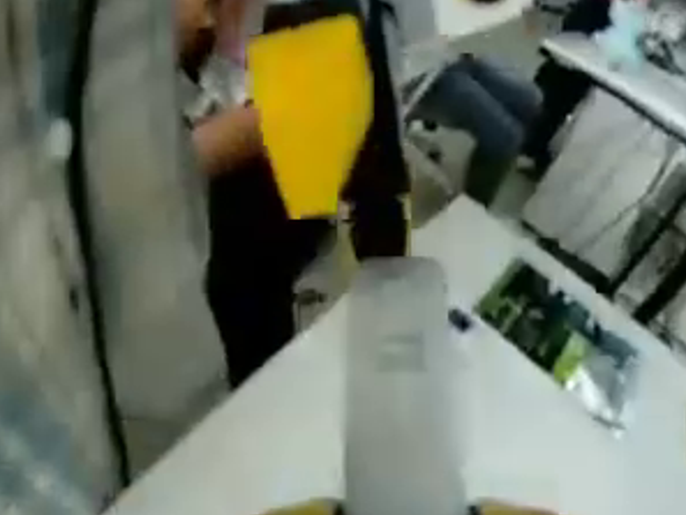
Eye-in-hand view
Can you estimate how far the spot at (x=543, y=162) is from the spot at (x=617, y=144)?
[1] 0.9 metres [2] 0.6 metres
[2]
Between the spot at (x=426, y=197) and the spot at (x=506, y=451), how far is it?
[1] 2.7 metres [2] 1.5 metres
[2]
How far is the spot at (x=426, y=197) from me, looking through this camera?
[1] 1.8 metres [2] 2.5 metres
[1]
